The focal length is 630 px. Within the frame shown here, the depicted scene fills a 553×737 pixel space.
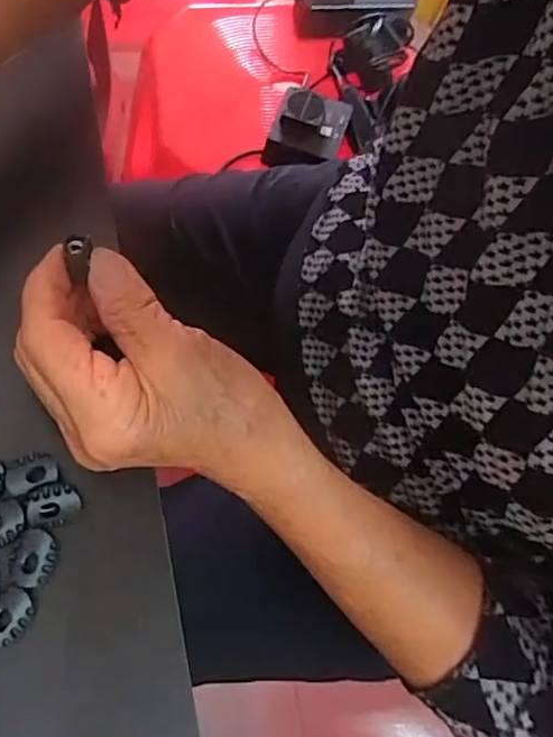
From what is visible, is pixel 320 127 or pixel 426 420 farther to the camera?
pixel 320 127

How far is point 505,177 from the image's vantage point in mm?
247

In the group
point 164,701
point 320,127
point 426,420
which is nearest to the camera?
point 426,420

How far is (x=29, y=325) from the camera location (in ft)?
0.706

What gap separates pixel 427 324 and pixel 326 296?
78 millimetres

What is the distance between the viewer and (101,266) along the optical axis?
0.788 ft

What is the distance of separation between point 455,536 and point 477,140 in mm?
196

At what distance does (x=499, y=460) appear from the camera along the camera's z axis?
0.292 meters

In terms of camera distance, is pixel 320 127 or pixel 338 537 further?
pixel 320 127

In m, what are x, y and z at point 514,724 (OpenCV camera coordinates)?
(0.090, 0.141, 0.300)

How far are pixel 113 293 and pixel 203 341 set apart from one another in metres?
0.043

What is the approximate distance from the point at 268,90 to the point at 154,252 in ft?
0.976

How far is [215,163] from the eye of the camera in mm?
662

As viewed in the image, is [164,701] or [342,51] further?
[342,51]

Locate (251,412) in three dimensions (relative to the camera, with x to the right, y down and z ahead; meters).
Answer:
(-0.012, 0.014, 0.241)

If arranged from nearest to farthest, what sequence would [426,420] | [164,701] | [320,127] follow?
1. [426,420]
2. [164,701]
3. [320,127]

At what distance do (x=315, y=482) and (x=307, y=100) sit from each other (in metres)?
0.478

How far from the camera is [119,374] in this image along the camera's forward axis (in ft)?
0.700

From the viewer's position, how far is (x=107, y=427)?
0.688ft

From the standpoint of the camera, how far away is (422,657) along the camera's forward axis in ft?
0.980

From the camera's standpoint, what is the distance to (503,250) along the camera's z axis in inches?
10.25

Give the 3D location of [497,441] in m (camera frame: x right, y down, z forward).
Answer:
(0.086, 0.026, 0.289)

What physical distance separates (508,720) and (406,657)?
44mm
